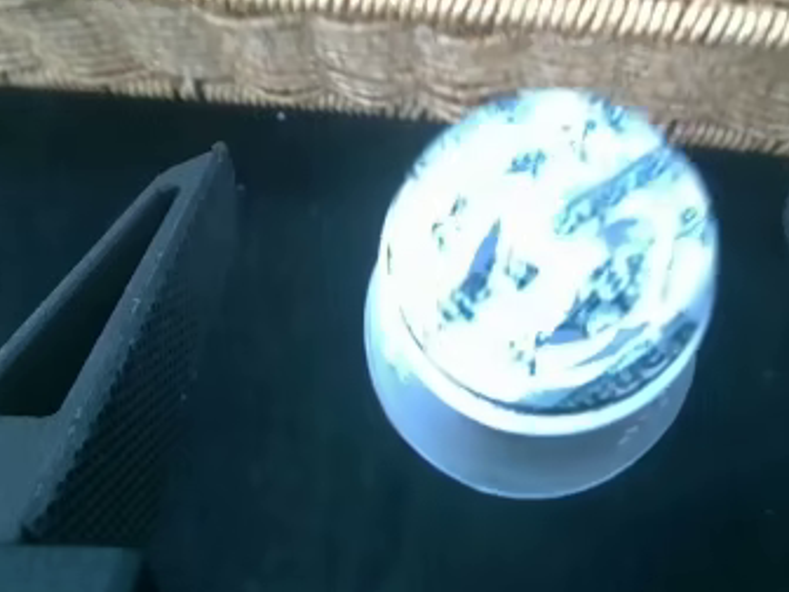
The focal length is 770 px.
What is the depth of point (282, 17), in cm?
17.6
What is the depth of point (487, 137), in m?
0.073
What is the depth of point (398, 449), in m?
0.200
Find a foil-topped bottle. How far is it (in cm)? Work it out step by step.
Location: (541, 292)
Edge pixels: (380, 253), (703, 334)
Size in pixels = √((703 - 380)² + (334 - 253)²) = 333 px
Actual size ≈ 3.2 cm
Distance = focal length × actual size / size in pixels = 770 × 3.2 / 333 = 7.4 cm
